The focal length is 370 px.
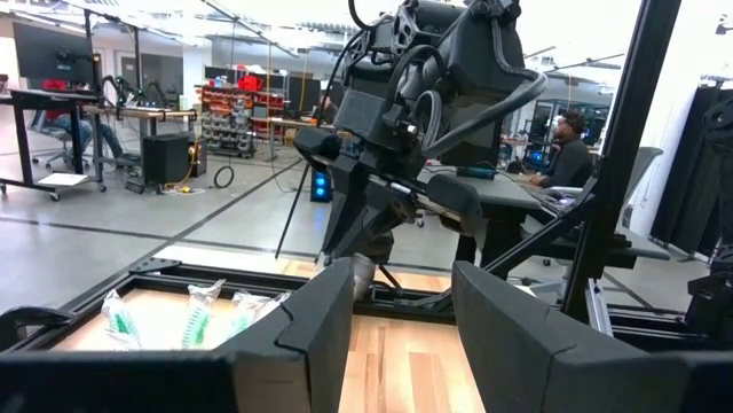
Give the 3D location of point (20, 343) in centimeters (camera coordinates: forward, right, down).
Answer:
(43.3, -41.2, 15.7)

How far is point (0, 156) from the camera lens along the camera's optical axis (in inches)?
136.66

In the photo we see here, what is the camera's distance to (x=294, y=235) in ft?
9.759

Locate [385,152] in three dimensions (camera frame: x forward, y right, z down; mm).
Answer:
(329, 14, -51)

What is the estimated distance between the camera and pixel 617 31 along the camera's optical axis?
387.7cm

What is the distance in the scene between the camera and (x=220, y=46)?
177.73 inches

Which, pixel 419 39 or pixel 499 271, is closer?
pixel 419 39

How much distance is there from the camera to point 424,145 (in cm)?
33.2

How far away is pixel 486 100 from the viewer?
294mm

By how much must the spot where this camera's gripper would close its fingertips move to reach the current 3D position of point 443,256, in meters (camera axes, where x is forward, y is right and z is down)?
(2.820, 0.573, 0.346)

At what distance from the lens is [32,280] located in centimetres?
196.4

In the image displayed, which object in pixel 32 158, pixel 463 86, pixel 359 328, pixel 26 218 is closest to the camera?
pixel 463 86

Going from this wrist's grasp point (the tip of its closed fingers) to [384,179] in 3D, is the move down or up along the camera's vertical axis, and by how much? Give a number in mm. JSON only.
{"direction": "up", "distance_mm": 46}

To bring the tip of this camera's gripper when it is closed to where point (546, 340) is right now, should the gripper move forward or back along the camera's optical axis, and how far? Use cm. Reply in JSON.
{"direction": "back", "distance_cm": 4.8}

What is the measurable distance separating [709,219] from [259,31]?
508.6 cm

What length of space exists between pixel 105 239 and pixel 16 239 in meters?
0.496

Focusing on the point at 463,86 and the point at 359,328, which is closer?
the point at 463,86

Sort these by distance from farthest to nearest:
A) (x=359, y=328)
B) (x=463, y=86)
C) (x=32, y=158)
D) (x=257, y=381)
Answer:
(x=32, y=158) → (x=359, y=328) → (x=463, y=86) → (x=257, y=381)

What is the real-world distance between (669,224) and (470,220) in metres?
4.238

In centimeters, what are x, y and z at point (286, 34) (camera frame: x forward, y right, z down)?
(452.1, -101.6, -214.1)

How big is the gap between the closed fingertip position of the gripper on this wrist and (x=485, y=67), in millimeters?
222

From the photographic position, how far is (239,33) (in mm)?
4480

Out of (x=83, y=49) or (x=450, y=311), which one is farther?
(x=83, y=49)

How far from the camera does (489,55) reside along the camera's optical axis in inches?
10.89

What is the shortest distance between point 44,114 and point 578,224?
4.425m

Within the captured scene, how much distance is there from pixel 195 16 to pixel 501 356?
5316 mm

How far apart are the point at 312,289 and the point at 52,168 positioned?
460.0cm
